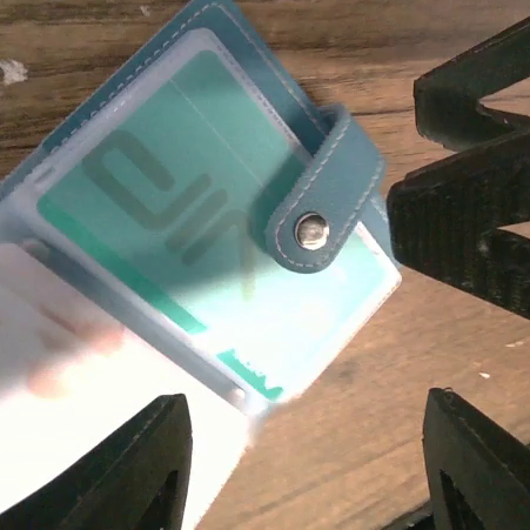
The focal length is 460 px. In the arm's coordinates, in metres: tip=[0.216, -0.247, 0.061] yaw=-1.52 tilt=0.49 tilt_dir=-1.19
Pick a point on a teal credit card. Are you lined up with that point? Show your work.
Teal credit card: pixel (168, 194)
Spot straight below the gripper: (243, 341)
Error right in the picture ≈ -0.017 m
Error up in the picture ≈ 0.043 m
Picture right, in the arm's axes = (cos(yaw), sin(yaw)) = (cos(-1.52), sin(-1.52)) = (0.051, -0.999)
Picture up, in the arm's axes = (-sin(yaw), cos(yaw)) = (0.999, 0.051)
Move = error right · picture right + error up · picture up = -0.017 · (0.051, -0.999) + 0.043 · (0.999, 0.051) = (0.042, 0.019) m
Target = tip + move = (0.216, -0.247) + (0.042, 0.019) = (0.258, -0.228) m
Length of the move = √(0.042² + 0.019²) = 0.046 m
Lined up (within 0.02 m)? 0.046 ≥ 0.02, so no
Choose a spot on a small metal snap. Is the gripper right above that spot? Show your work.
Small metal snap: pixel (313, 229)
Spot straight below the gripper: (243, 341)
Error right in the picture ≈ 0.018 m
Error up in the picture ≈ 0.032 m
Picture right, in the arm's axes = (cos(yaw), sin(yaw)) = (cos(-1.52), sin(-1.52)) = (0.051, -0.999)
Picture up, in the arm's axes = (-sin(yaw), cos(yaw)) = (0.999, 0.051)
Move = error right · picture right + error up · picture up = 0.018 · (0.051, -0.999) + 0.032 · (0.999, 0.051) = (0.033, -0.016) m
Target = tip + move = (0.216, -0.247) + (0.033, -0.016) = (0.249, -0.263) m
Length of the move = √(0.033² + (-0.016)²) = 0.037 m
Lined up (within 0.02 m)? 0.037 ≥ 0.02, so no
